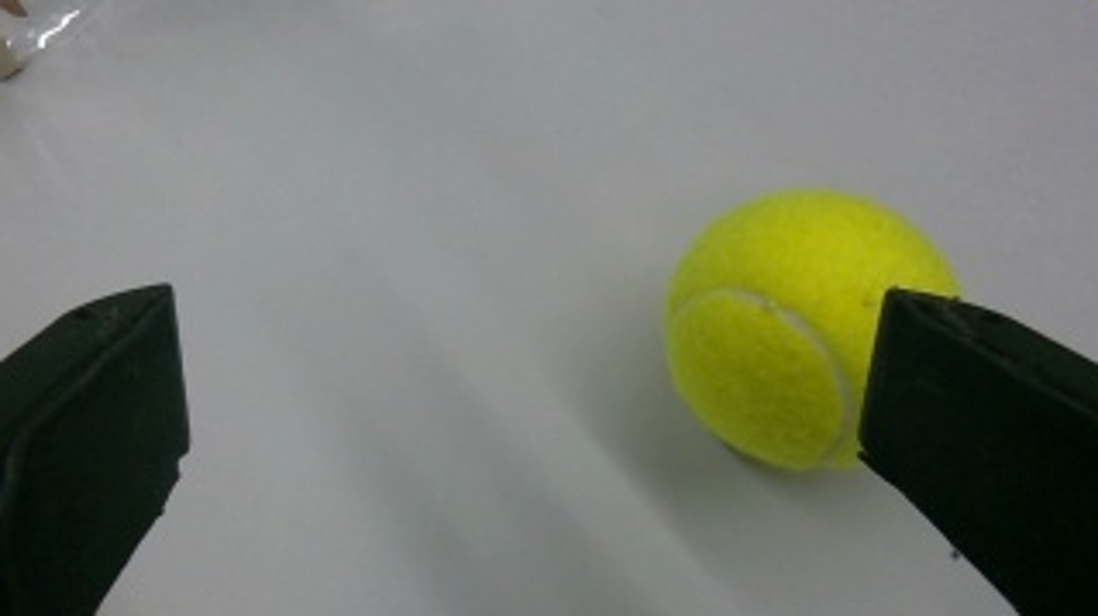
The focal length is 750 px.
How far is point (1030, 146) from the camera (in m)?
0.244
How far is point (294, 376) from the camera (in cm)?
21.7
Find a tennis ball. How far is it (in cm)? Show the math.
Position in the image: (793, 263)
Endpoints: (722, 438), (863, 201)
Size in the image = √((863 − 722)² + (438 − 201)²) = 276 px
Physical size ≈ 6.1 cm
Distance = focal length × physical size ÷ size in the image = 750 × 6.1 ÷ 276 = 16.6 cm
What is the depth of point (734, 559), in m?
0.189
